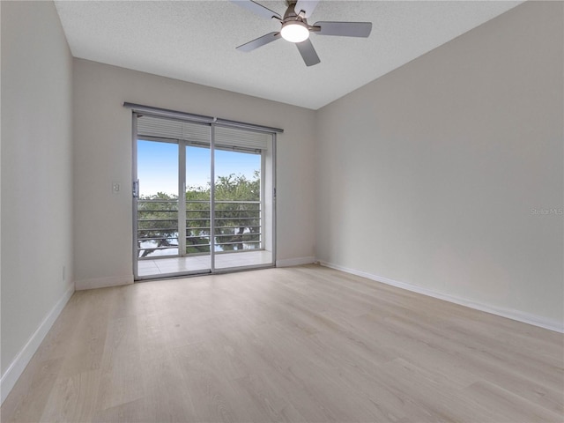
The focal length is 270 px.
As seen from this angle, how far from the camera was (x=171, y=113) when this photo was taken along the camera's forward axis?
3.53 metres

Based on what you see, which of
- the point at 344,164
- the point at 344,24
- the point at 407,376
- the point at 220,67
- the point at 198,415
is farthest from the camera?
the point at 344,164

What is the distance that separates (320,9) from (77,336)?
322 centimetres

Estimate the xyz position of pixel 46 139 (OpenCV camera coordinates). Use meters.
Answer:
(-1.77, -0.54, 2.04)

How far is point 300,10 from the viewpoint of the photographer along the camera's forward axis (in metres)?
2.13

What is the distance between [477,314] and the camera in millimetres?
2408

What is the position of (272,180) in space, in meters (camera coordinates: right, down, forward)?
(-0.15, -0.50, 4.38)

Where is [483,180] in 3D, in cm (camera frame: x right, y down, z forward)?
(184, -29, 248)

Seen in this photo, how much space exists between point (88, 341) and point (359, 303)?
2.25 m

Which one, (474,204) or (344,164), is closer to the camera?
(474,204)

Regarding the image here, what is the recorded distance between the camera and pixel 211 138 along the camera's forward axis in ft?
12.9

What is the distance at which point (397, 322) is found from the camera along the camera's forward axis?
221 cm

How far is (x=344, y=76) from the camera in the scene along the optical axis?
11.4 feet

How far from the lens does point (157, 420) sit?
1171 mm

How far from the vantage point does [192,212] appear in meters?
5.01

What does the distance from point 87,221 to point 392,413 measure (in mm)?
3412

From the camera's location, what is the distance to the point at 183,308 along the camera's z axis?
2518 millimetres

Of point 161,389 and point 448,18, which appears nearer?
point 161,389

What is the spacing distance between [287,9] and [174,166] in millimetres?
3386

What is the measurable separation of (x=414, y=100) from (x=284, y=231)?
2.54 metres

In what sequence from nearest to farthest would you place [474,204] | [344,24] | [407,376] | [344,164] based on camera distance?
[407,376], [344,24], [474,204], [344,164]

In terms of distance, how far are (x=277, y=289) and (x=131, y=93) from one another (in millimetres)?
2959

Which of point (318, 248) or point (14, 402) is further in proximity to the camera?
point (318, 248)
